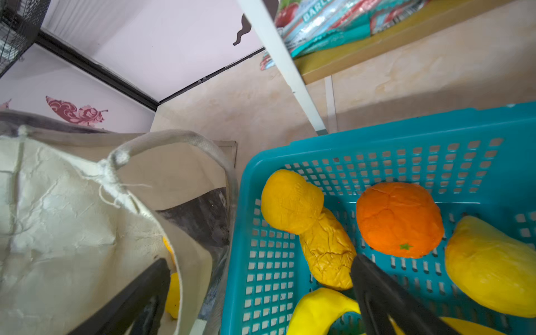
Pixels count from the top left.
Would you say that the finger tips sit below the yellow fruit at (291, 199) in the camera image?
Yes.
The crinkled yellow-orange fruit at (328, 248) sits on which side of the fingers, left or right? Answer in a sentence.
From the hand's current position, the crinkled yellow-orange fruit at (328, 248) is to the right.
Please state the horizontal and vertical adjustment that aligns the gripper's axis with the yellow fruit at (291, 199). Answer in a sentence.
The in-plane displacement from the gripper axis to the yellow fruit at (291, 199) amounts to 3.2 cm to the right and 2.7 cm down.
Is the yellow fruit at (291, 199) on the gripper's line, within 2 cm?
No
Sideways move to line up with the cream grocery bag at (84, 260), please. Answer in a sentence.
The sideways correction needed to align the end effector with the cream grocery bag at (84, 260) is 25.4 cm to the left.
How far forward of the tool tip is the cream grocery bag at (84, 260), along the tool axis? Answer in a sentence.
The forward distance from the fingertips along the gripper's axis to the cream grocery bag at (84, 260) is 12.5 cm.
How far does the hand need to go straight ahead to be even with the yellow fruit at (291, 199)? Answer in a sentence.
The fingertips would draw even with the yellow fruit at (291, 199) after a forward move of 8.5 cm.
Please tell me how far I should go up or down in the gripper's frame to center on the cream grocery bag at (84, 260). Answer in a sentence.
The gripper's vertical error to the cream grocery bag at (84, 260), expressed in its own frame, is 16.0 cm down.
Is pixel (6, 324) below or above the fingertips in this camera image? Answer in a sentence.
In the camera image, pixel (6, 324) is below the fingertips.
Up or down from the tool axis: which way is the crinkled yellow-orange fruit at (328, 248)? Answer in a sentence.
In gripper coordinates, pointing straight at the crinkled yellow-orange fruit at (328, 248) requires the gripper to move down.
